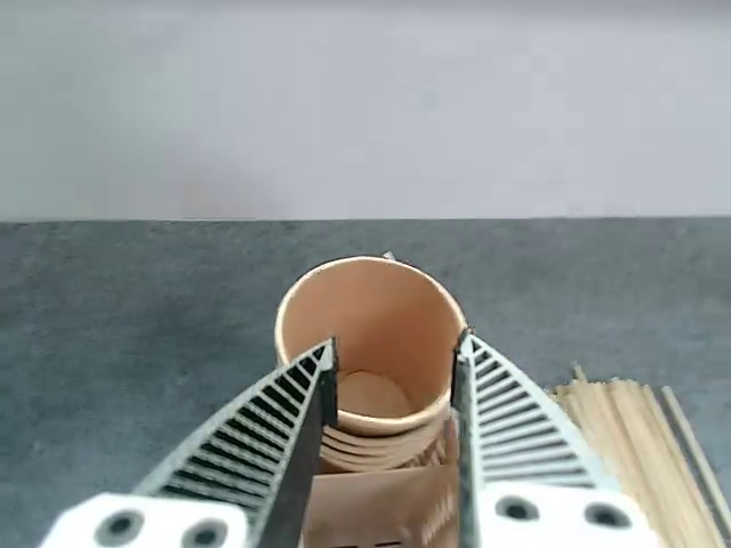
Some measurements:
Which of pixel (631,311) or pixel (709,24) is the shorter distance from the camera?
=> pixel (709,24)
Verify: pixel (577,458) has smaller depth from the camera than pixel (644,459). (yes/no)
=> Yes
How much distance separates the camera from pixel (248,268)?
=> Maybe 47 cm.
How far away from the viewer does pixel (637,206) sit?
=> 52 cm or so.
